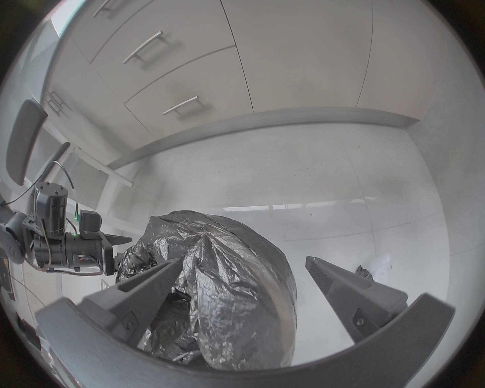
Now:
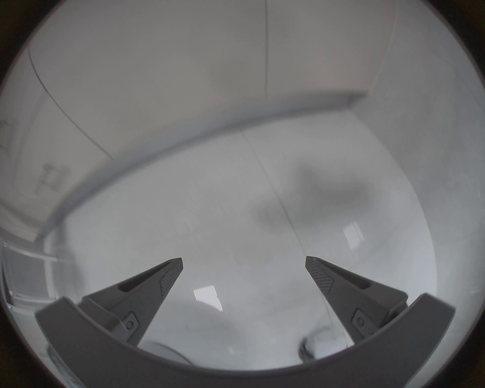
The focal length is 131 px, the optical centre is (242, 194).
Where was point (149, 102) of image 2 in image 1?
[299, 90]
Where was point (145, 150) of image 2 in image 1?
[270, 117]
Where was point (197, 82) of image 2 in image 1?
[326, 90]
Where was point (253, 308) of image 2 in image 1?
[334, 225]
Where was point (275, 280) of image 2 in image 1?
[348, 211]
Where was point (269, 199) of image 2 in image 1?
[349, 167]
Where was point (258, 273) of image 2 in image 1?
[340, 204]
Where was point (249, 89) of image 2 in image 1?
[349, 102]
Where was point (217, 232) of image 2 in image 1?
[318, 175]
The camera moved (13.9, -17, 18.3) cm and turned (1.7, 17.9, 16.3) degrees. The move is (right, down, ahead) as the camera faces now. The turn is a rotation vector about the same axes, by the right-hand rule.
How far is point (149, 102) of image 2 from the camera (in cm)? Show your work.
Same point in image 1: (299, 90)
Lens distortion: too large to triangulate
Estimated depth ≈ 16.9 cm
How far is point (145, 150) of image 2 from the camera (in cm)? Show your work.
Same point in image 1: (270, 117)
Lens distortion: too large to triangulate
Estimated depth ≈ 29.5 cm
